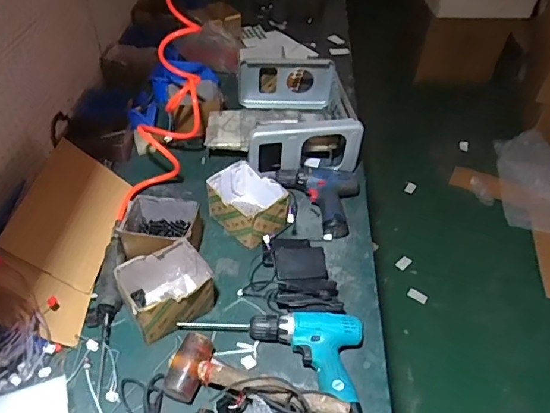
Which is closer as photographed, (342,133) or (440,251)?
(342,133)

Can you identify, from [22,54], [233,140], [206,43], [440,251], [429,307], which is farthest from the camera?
[440,251]

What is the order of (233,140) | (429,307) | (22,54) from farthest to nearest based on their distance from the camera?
(429,307) → (233,140) → (22,54)

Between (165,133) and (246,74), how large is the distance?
13.16 inches

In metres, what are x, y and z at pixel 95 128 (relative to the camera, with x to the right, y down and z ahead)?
(-0.469, -0.203, 1.167)

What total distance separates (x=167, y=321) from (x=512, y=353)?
1374 mm

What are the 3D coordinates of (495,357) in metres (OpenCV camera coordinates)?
(0.756, 0.521, 1.627)

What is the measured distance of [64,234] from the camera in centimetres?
83.1

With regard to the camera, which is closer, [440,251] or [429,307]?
[429,307]

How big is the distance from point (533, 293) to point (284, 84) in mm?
1281

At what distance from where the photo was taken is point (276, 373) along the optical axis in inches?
29.52

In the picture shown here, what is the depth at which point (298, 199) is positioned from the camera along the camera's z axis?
3.416ft

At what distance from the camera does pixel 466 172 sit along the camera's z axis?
2.412 metres

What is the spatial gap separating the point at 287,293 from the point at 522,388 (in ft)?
3.850

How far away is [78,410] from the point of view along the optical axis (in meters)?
0.672

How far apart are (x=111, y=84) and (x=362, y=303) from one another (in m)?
0.877

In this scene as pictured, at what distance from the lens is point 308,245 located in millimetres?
945

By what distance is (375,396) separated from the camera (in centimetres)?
73.2

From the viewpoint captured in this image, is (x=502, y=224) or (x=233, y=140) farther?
(x=502, y=224)

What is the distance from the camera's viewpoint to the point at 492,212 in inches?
85.61

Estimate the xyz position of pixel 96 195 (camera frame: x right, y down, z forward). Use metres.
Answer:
(-0.371, -0.023, 0.926)

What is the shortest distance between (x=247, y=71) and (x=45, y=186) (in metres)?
0.650

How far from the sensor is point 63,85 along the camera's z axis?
3.622ft
